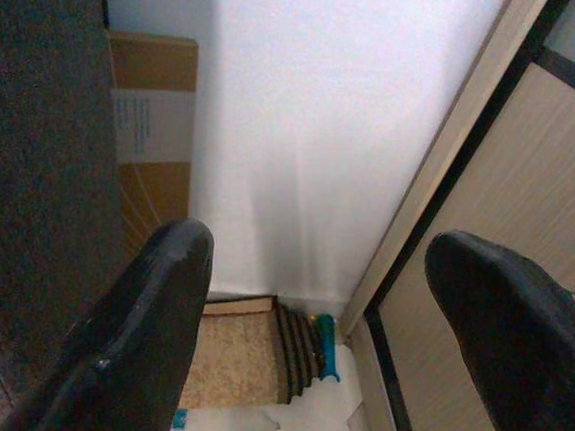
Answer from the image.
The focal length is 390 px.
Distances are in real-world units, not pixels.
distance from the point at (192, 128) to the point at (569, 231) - 0.51m
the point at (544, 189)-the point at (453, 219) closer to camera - The point at (544, 189)
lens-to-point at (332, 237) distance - 0.81m
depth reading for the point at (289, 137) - 0.64m
